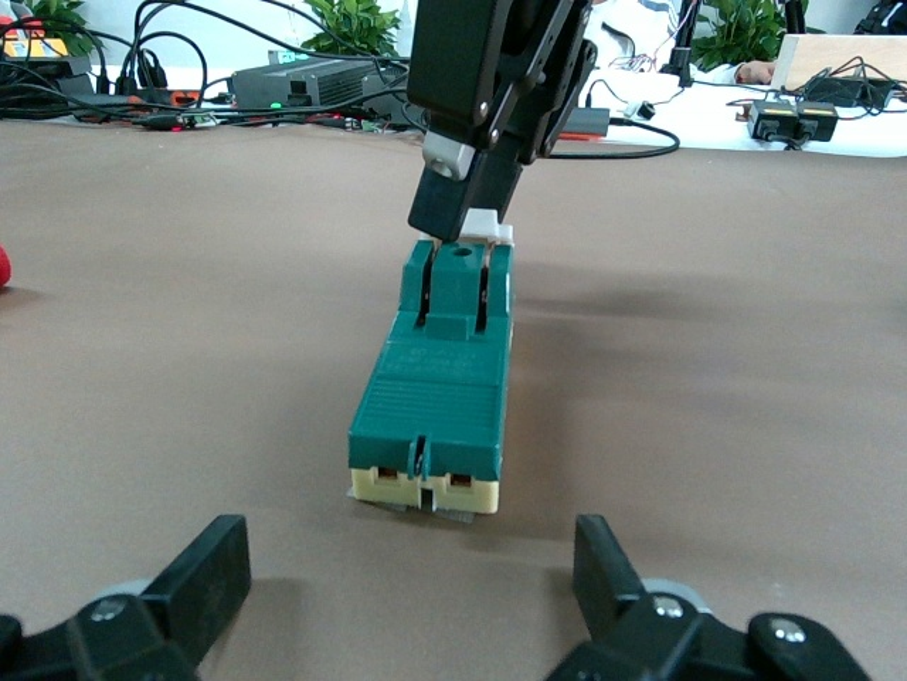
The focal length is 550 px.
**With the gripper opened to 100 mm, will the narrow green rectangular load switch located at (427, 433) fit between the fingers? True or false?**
True.

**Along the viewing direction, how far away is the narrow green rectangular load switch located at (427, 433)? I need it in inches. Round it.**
6 in.

